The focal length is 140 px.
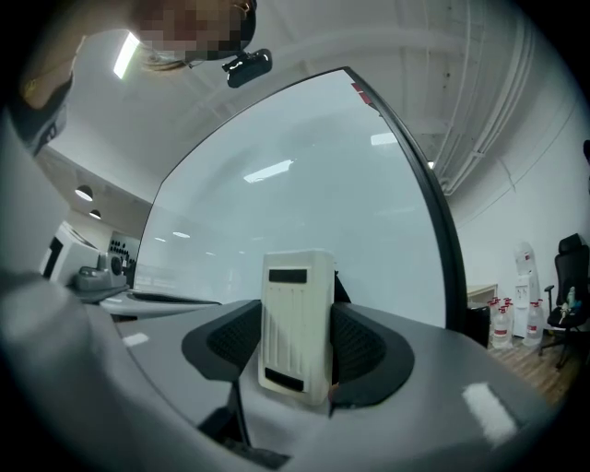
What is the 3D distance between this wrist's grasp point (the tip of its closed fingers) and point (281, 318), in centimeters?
2.0

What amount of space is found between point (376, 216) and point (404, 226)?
0.097ft

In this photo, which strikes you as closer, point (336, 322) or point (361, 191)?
point (336, 322)

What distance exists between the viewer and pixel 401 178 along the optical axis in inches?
5.09

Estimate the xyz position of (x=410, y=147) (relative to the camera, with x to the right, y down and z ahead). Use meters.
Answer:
(0.151, -0.112, 0.133)

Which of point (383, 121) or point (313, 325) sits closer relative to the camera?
point (313, 325)

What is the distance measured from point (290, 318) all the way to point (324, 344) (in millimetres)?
28

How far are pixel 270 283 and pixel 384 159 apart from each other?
0.187 meters

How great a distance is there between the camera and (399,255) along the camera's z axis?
4.44 inches

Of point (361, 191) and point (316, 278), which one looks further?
point (361, 191)

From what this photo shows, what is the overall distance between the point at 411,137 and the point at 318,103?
0.685 feet

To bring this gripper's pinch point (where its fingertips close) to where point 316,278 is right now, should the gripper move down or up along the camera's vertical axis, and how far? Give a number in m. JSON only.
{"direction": "up", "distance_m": 0.024}

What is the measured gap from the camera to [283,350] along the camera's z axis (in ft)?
0.272

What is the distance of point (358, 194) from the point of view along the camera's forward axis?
0.479 feet

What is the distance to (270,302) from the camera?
0.310 feet

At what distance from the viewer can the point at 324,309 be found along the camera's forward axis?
7.9 centimetres

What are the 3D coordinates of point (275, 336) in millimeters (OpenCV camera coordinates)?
(-15, 77, 88)

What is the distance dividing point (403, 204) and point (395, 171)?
0.043 m

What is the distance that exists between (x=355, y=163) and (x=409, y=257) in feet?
0.411

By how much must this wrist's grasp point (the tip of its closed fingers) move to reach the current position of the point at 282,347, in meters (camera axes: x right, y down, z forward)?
(-0.002, 0.031, -0.023)

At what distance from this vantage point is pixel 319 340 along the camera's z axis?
0.076m

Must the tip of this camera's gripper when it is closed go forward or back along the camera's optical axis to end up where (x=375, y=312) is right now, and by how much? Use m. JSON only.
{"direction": "back", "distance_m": 0.038}

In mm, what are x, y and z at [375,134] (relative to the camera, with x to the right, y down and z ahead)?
(114, -140, 157)

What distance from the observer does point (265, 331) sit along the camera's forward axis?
90mm

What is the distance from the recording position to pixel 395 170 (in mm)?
134
